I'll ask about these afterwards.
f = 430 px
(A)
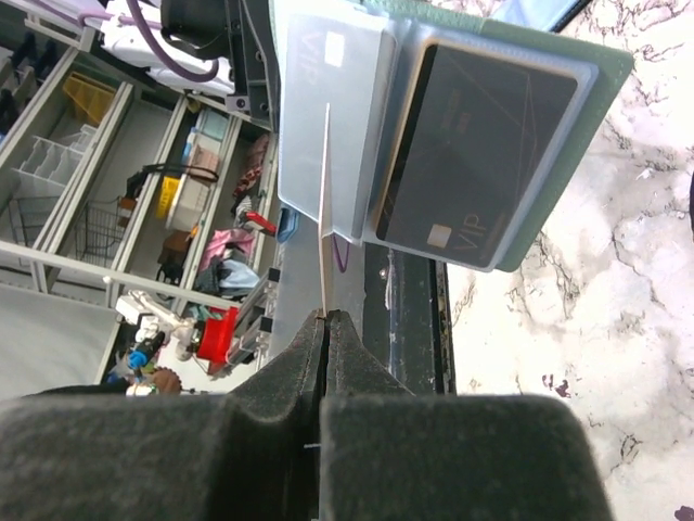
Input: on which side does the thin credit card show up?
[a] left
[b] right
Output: [b] right
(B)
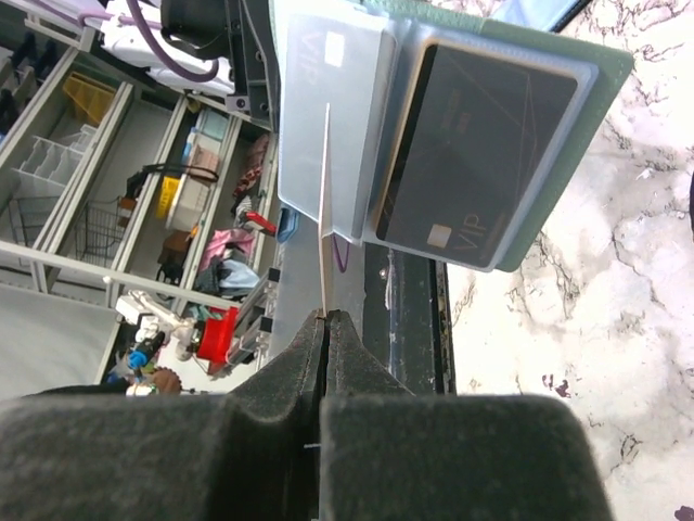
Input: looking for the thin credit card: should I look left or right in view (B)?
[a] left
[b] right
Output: [b] right
